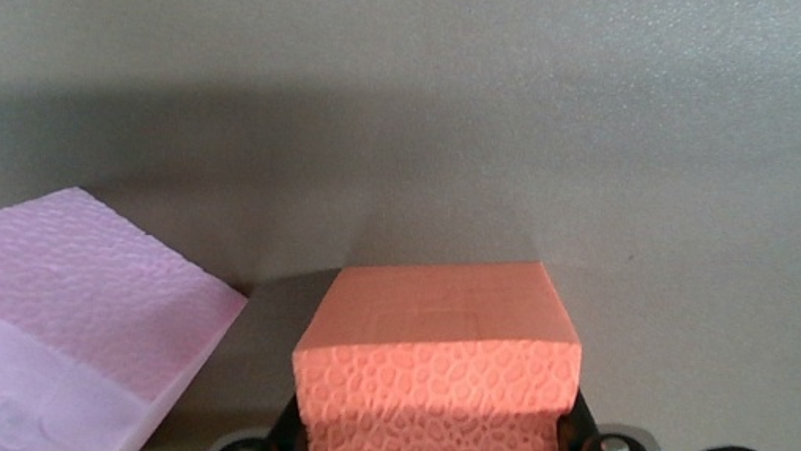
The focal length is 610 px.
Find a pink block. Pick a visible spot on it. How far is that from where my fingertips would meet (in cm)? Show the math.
Where the fingertips would meet: at (441, 390), depth ~ 16.4 cm
Pink block: at (437, 371), depth ~ 12.5 cm
Forward = object depth - fingertip depth = 12.5 - 16.4 = -3.9 cm
Right of the fingertips ~ 0.2 cm
Down from the fingertips ~ -1.8 cm
Distance = sqrt(forward**2 + right**2 + down**2) = sqrt((-3.9)**2 + 0.2**2 + (-1.8)**2) = 4.3 cm
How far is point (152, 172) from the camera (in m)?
0.176
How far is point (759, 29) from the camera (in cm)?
17.6
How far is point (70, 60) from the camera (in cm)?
17.1
